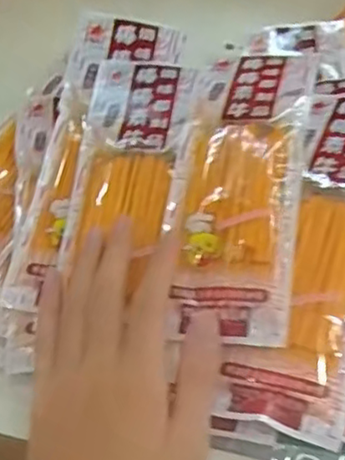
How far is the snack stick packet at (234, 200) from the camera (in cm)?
40.6
